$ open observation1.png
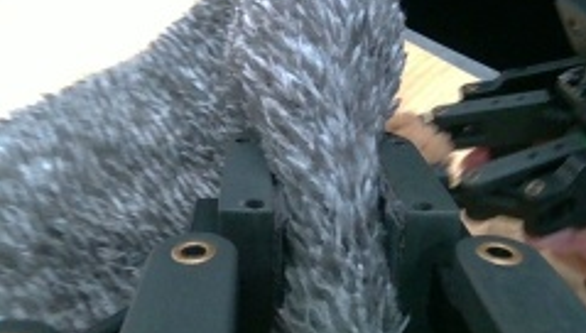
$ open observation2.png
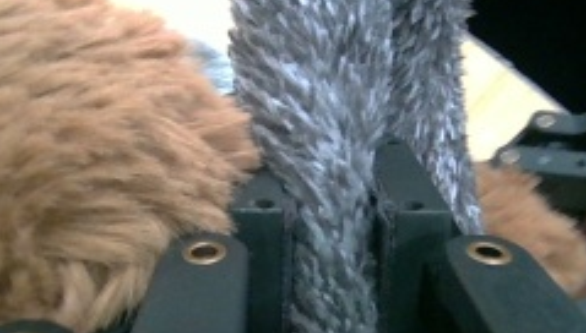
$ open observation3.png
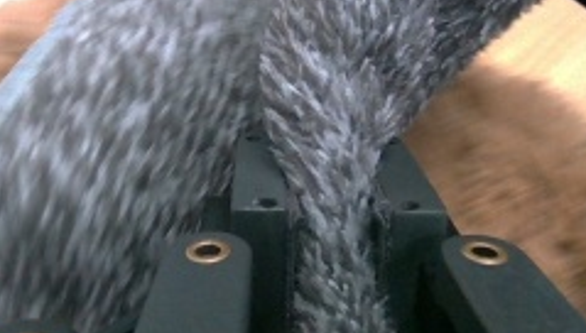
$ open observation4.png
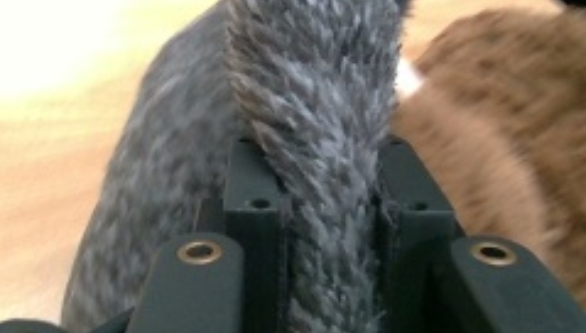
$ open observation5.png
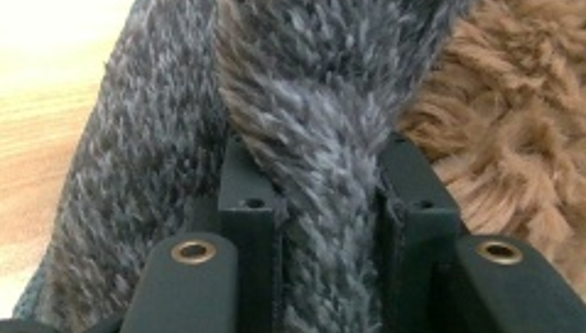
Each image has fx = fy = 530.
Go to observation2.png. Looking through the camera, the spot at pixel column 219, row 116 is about 9 centimeters away.
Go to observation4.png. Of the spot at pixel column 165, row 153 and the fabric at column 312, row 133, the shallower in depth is the fabric at column 312, row 133.
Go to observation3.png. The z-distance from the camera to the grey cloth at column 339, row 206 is 9 centimeters.
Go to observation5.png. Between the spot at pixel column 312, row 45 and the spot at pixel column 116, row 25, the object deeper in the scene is the spot at pixel column 116, row 25.
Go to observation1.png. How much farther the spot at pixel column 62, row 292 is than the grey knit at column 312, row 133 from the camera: 4 centimeters.
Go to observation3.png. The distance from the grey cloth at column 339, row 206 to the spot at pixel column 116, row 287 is 5 centimeters.
